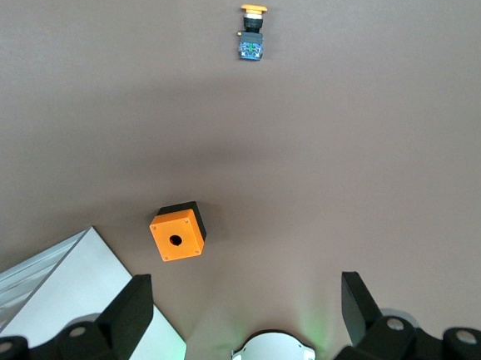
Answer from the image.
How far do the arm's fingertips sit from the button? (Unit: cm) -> 41 cm
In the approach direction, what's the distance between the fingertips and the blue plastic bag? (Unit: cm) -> Not found
